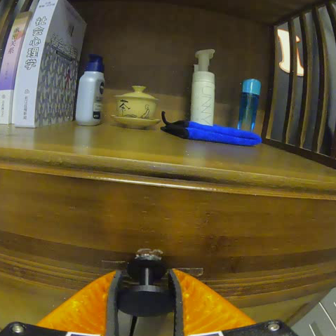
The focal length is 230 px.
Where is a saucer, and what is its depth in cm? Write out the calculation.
Location: (137, 122)
Edge pixels: (116, 120), (157, 124)
Span in the image = sqrt((157 - 116)^2 + (124 - 120)^2) = 41 px
Real span: about 6.7 cm
Depth = focal length * real span / span in the image = 230 * 6.7 / 41 = 37.6 cm
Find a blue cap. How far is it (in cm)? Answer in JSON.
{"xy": [96, 64], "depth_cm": 31.9}
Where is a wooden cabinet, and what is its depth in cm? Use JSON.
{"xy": [26, 214], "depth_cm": 15.3}
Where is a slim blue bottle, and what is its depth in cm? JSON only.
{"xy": [249, 103], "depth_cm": 37.2}
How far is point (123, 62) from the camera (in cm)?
42.8
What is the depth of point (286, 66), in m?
0.366
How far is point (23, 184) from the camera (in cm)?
14.8
